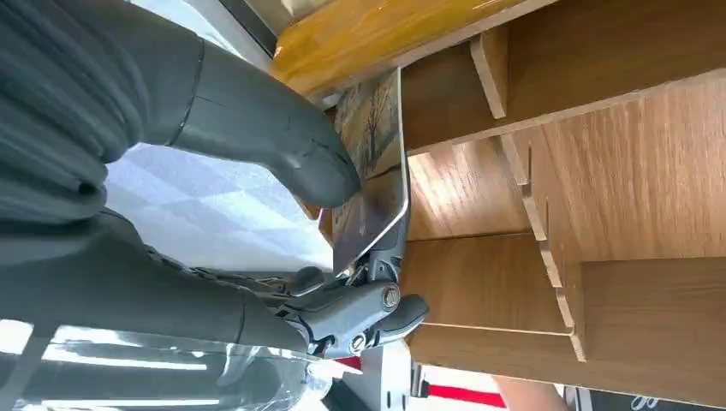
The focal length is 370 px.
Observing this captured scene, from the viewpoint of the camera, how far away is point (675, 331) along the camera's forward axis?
16.8cm

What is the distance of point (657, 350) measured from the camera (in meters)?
0.168

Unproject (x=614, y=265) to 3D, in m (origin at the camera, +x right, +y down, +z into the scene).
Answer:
(0.134, 0.030, 0.196)

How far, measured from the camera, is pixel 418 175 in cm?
20.8

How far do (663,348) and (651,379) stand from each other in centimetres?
1.5

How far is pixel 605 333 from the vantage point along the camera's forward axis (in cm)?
18.2

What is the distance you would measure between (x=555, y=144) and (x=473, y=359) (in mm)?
126

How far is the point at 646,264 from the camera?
0.188 meters

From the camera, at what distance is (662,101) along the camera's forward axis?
13.8 centimetres

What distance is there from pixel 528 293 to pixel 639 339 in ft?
0.172

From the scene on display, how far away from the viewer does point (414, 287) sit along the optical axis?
22.5 cm

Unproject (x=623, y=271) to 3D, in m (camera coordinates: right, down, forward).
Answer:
(0.136, 0.033, 0.191)

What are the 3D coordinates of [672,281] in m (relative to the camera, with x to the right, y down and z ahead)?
(0.150, 0.036, 0.179)

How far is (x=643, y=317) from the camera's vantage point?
0.177 metres

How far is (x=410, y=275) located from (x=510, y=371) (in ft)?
0.248

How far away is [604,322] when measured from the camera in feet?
0.604
